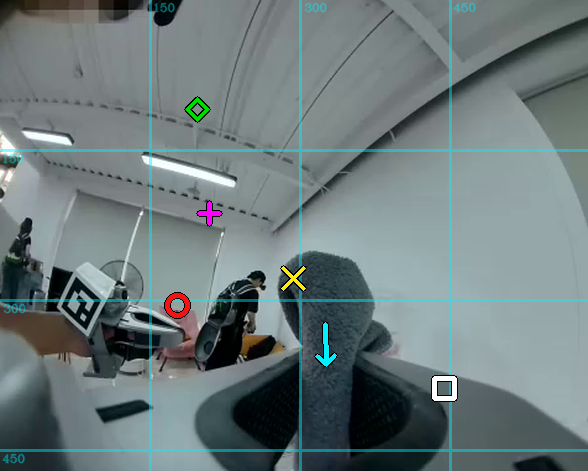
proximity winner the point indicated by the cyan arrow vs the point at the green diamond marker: the point indicated by the cyan arrow
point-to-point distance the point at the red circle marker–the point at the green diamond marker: 2.90 metres
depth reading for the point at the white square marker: 0.04 metres
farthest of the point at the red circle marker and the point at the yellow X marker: the point at the red circle marker
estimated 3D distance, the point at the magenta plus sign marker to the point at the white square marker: 3.75 metres
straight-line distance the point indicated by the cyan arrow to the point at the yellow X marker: 0.05 metres
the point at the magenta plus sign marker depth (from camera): 3.40 metres
